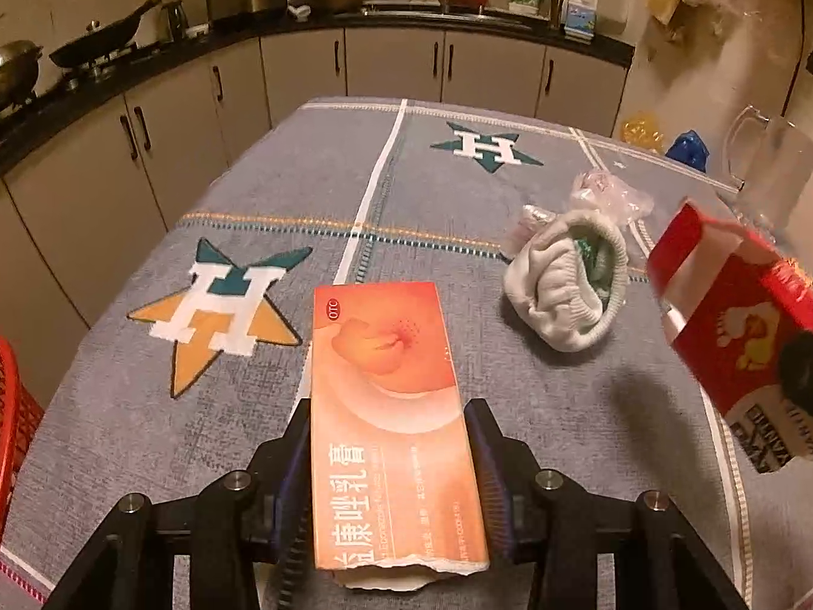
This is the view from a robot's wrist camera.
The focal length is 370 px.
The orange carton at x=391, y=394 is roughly 4.4 centimetres across.
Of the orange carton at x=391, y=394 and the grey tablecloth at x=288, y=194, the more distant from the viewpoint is the grey tablecloth.
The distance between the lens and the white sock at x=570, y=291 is 14.5 centimetres.
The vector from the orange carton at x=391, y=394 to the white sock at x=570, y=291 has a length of 9.0 centimetres.
